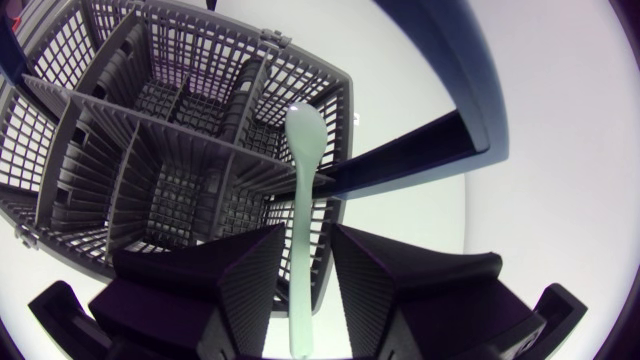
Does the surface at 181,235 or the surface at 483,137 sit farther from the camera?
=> the surface at 181,235
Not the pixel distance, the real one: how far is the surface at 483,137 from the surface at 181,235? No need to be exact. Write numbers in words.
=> eight inches
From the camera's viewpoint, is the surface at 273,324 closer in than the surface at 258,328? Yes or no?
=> no
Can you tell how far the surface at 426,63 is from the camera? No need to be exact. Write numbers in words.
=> nineteen inches
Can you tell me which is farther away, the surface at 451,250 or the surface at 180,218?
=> the surface at 451,250
